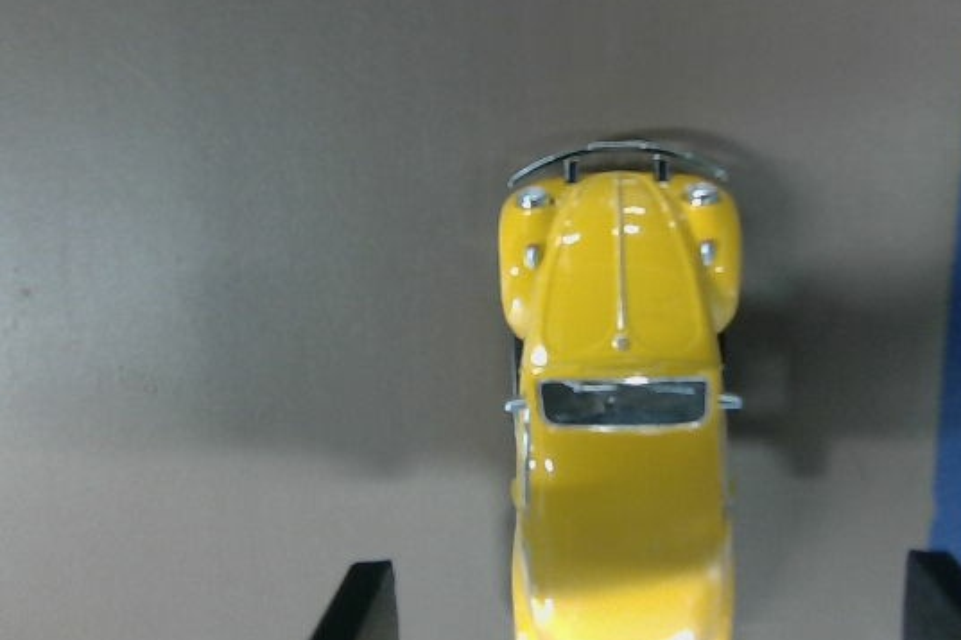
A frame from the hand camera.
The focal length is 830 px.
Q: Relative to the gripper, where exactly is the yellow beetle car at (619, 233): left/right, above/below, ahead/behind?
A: 0.005 m left; 0.067 m up; 0.002 m forward
